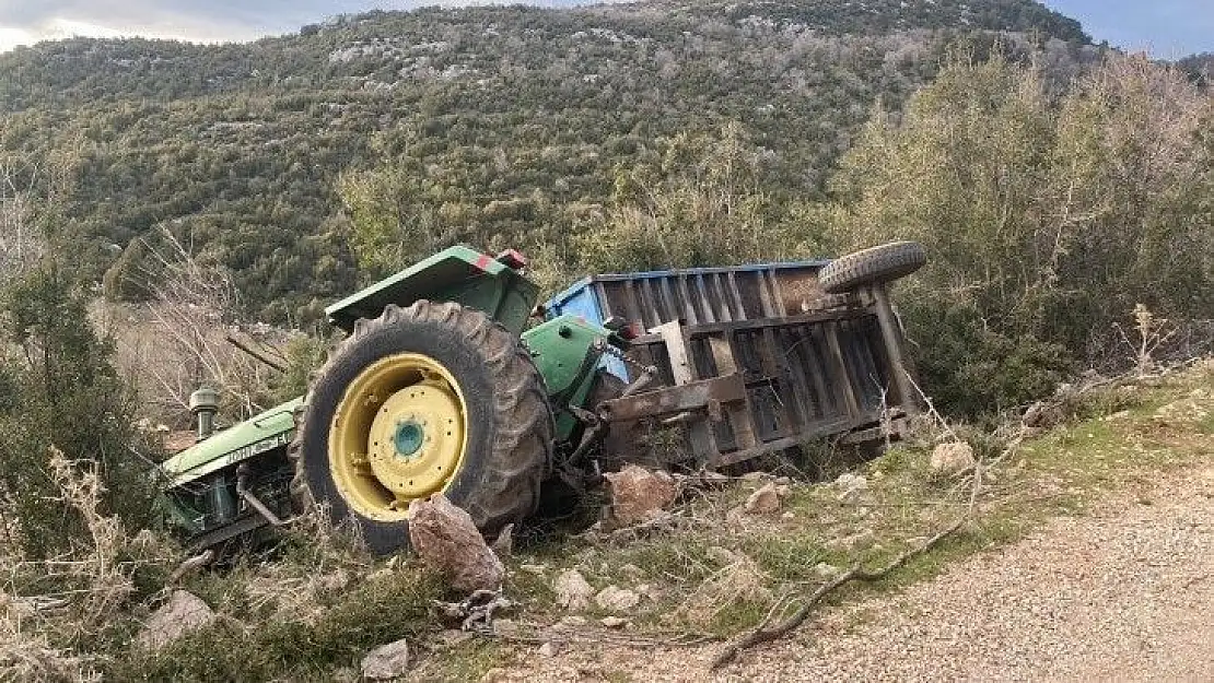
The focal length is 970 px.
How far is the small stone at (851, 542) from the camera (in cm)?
453.5
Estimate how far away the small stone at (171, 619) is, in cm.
369.0
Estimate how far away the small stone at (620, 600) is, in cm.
405.1
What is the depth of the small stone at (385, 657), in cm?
349.8
